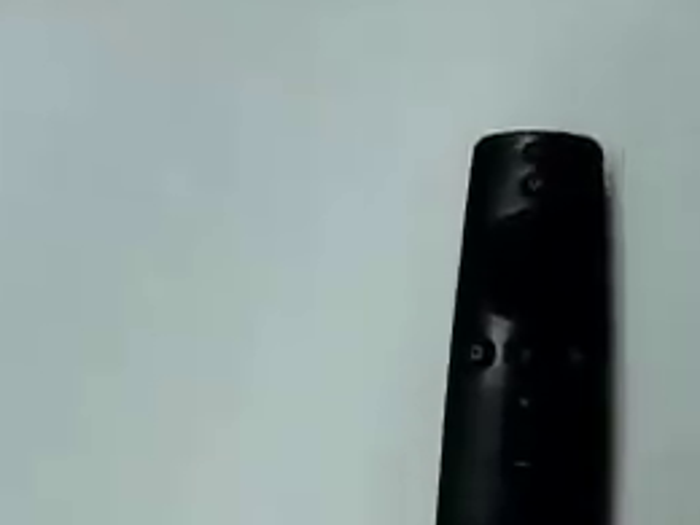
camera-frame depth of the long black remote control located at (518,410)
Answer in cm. Roughly 10.7 centimeters from the viewpoint.
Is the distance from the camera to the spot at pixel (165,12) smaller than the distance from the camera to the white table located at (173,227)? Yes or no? No
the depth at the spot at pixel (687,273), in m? It's about 0.134 meters away.
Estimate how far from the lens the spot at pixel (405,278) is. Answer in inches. Maybe 6.3 inches.
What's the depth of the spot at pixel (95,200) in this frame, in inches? The camera is 8.7 inches from the spot at pixel (95,200).
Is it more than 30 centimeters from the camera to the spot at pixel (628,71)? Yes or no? No
